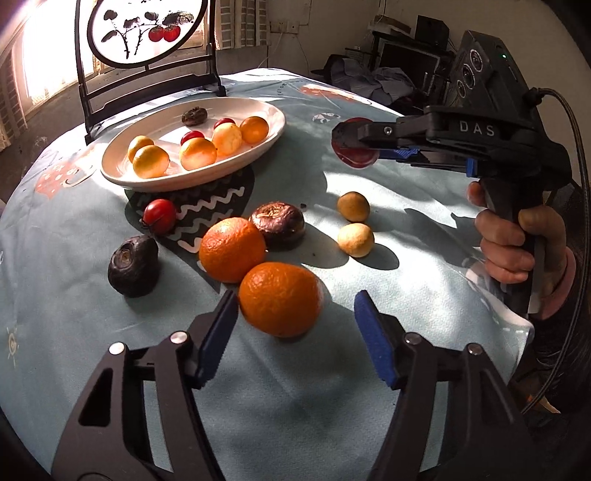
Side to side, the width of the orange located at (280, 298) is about 4.3 centimetres.
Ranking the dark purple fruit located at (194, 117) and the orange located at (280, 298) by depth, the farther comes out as the dark purple fruit.
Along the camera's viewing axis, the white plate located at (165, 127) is 29.6 centimetres out.
